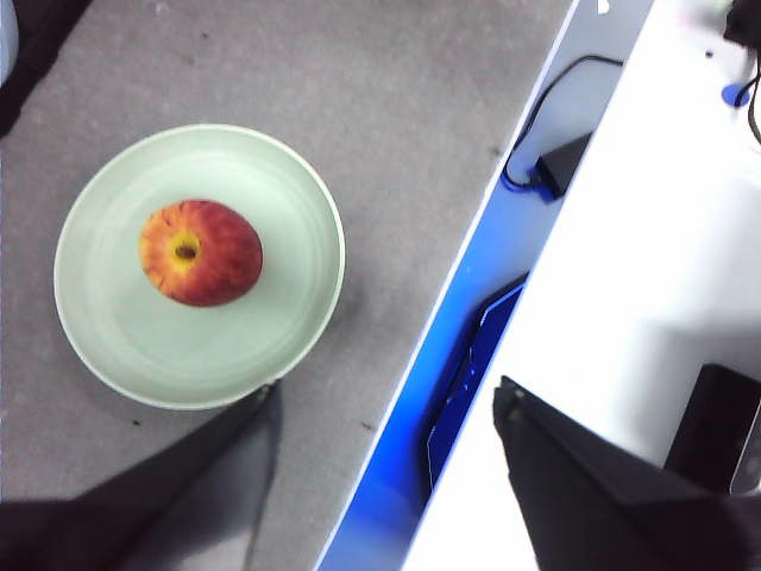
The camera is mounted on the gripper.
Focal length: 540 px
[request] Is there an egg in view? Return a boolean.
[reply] false
[request] Find the apple and give the pixel. Answer 'n/a' if you can't see it.
[reply] x=201, y=253
